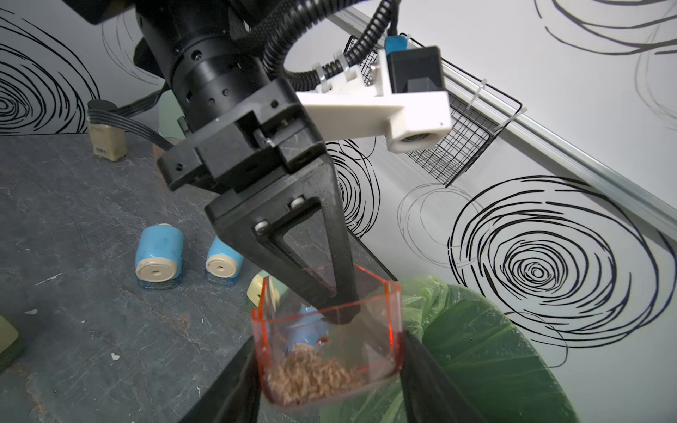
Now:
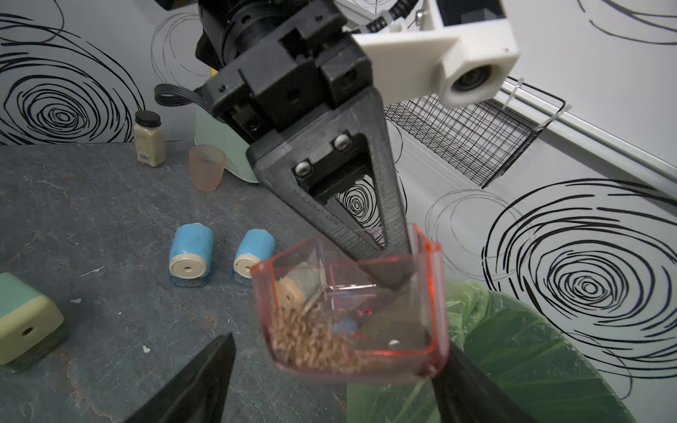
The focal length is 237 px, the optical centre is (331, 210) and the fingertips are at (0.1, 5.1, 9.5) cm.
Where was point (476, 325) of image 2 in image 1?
[436, 315]
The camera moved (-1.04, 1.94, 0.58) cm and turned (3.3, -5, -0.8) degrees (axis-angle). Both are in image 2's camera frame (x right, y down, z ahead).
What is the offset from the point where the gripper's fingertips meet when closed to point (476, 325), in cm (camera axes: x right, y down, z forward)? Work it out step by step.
Same point in image 1: (436, 315)
Lens distortion: small
Corrected for the turn = (436, 315) rotated by (-3.3, 5, 0.8) degrees = (464, 339)
Shift in y = 339 - 325 = 14 px
Pixels from centre = 339 - 210 = 129 px
Depth = (focal length · move down - pixels from centre · move ahead) / shift = (237 · 1.94 - 129 · 0.58) / 14 = (459.78 - 74.82) / 14 = 384.96 / 14 = 27.5 cm
Right of the camera ≈ 16.8 cm
Down from the camera ≈ 12.4 cm
Offset = (right, down, depth) - fingertips = (16.8, 12.4, 27.5) - (0.1, 5.1, 9.5) = (16.7, 7.3, 18.0) cm
Would the fingertips close on that exact spot? no
